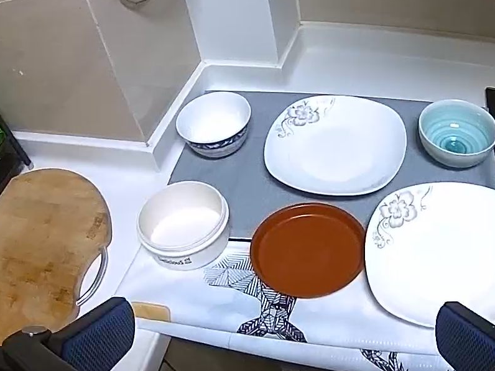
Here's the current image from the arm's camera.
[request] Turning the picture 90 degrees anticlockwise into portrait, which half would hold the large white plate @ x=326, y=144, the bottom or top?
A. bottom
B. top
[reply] B
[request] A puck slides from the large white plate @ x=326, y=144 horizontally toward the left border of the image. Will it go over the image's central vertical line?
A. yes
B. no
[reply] A
